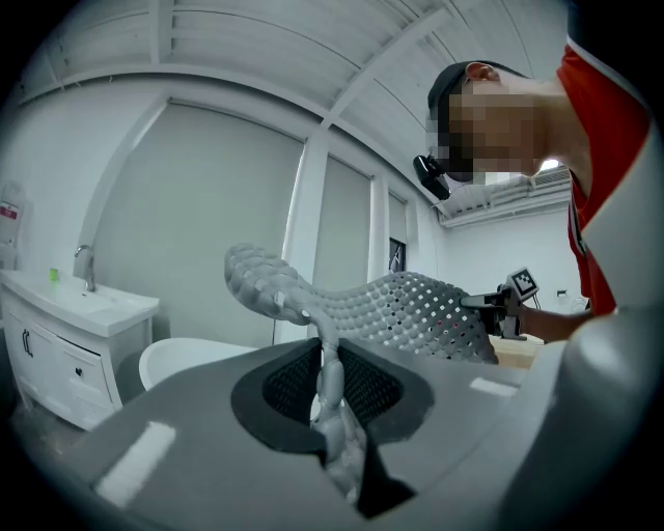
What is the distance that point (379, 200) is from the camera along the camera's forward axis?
5.716ft

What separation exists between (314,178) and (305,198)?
0.218 meters

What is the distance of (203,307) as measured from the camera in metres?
0.927

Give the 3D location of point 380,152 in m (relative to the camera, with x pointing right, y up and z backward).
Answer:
(0.677, 1.489, -1.789)

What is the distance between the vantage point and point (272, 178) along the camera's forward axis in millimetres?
1180

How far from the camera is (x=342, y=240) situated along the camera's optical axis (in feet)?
5.133

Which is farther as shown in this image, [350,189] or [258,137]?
[350,189]

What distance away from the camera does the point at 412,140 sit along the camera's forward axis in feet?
6.572

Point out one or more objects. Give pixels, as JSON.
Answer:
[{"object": "sheet", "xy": [406, 310]}, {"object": "white bathtub", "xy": [197, 357]}, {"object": "tap", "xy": [89, 272]}]

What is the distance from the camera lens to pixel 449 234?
113.95 inches

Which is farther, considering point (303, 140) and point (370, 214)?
point (370, 214)

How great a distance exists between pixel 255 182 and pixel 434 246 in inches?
109.08

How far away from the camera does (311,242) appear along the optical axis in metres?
1.214

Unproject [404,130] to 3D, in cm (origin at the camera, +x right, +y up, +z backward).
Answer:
(115.1, 207.5, -185.1)

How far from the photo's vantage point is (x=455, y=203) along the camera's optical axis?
279.1 centimetres

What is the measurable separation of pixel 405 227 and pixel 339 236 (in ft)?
4.671

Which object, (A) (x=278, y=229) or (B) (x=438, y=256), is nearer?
(A) (x=278, y=229)

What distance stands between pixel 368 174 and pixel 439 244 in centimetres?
189.7
